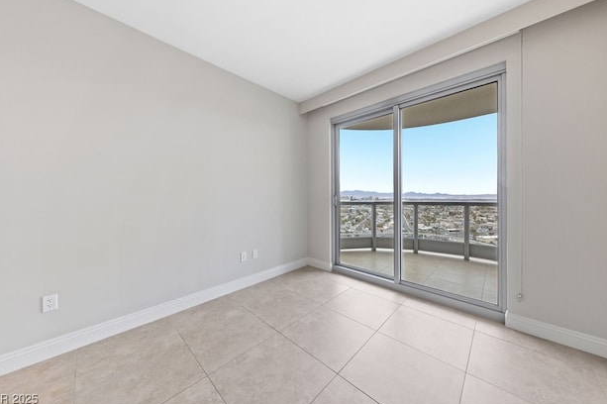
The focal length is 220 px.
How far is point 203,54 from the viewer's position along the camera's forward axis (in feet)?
7.39

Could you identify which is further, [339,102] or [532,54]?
[339,102]

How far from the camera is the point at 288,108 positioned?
10.8 ft

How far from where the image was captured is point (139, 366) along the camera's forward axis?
1.45 meters

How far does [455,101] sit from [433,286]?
6.71ft

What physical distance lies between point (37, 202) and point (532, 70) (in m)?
3.89

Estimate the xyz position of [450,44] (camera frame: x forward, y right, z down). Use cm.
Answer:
(205, 137, -148)

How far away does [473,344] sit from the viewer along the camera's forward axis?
170cm

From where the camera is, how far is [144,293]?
1960 mm

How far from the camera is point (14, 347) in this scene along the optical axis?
4.62 ft

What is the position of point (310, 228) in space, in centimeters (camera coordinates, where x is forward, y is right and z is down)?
(358, 10, 43)

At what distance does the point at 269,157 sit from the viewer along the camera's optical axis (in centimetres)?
302

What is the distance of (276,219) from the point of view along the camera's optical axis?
313 cm

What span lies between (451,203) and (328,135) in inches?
72.7

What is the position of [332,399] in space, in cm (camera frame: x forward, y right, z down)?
(123, 16, 111)

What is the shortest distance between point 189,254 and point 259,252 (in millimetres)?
905

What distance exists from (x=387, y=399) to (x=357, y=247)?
7.53 ft

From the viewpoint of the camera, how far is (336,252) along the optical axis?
3.34 m

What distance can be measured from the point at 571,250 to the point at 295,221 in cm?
275

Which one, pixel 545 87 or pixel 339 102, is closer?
pixel 545 87
